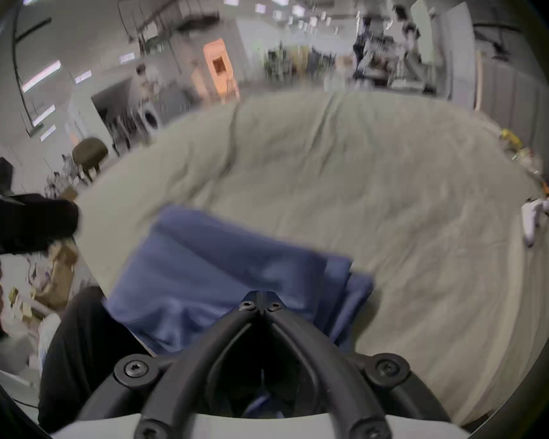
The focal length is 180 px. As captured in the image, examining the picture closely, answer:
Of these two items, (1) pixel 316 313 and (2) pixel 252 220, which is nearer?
(1) pixel 316 313

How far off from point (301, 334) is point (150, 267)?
0.163 m

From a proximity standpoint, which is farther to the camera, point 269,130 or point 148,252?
point 269,130

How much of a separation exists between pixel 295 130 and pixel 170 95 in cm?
262.7

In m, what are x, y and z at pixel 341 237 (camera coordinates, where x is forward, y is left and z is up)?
(0.182, -0.070, -0.019)

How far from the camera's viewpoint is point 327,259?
6.00 inches

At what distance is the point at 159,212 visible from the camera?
0.275 meters

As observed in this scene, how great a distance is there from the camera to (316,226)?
0.650 feet

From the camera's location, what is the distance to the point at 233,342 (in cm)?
6.5

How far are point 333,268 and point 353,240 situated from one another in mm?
49

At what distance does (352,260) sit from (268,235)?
0.092m

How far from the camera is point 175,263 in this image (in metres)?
0.158

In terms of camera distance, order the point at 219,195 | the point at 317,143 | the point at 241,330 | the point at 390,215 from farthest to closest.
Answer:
the point at 317,143 → the point at 219,195 → the point at 390,215 → the point at 241,330

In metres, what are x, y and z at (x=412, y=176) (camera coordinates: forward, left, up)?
(0.220, -0.208, 0.063)

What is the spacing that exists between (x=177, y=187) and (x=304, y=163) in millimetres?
239

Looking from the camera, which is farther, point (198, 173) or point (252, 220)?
point (198, 173)

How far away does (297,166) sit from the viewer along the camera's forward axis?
281 mm

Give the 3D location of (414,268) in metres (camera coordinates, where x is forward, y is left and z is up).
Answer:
(0.141, -0.136, -0.048)

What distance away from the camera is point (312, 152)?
0.994ft

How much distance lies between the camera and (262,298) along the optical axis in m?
0.096

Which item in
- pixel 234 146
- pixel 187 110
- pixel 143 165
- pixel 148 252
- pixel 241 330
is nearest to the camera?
pixel 241 330

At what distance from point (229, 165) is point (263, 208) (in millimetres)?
146

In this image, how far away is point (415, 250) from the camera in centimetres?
15.1
